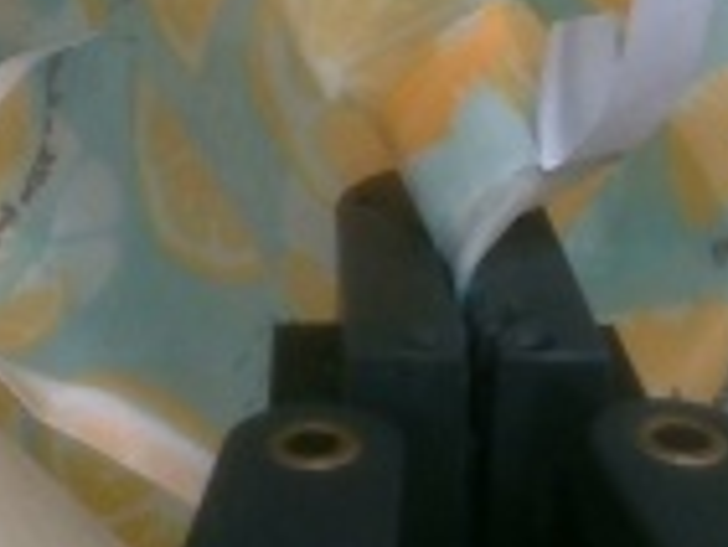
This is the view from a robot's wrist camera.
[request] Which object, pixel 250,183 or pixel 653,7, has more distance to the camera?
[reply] pixel 250,183
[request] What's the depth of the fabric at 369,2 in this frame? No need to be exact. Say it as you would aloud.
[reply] ten centimetres
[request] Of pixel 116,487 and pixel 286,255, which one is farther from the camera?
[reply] pixel 116,487
